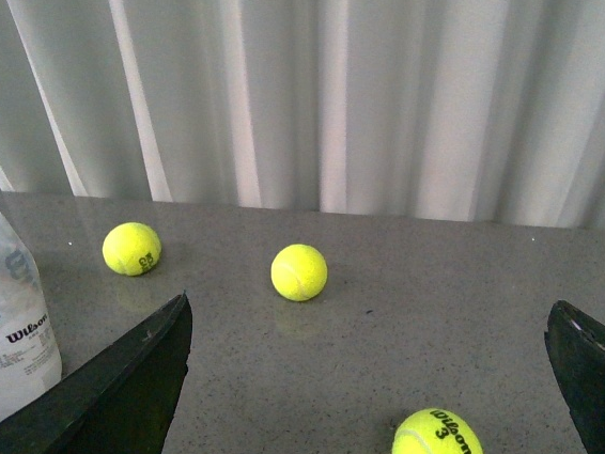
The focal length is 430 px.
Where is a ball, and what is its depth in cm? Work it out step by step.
Pixel: (436, 439)
Edges: (394, 436), (477, 436)
Span in pixels = 477 − 394 = 83 px
True span ≈ 6.0 cm
Distance = focal length × true span / span in pixels = 430 × 6.0 / 83 = 31.1 cm
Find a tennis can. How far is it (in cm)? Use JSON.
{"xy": [12, 327], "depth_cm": 33.2}
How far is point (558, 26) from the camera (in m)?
0.566
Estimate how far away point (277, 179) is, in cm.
71.0
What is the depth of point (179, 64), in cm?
62.8
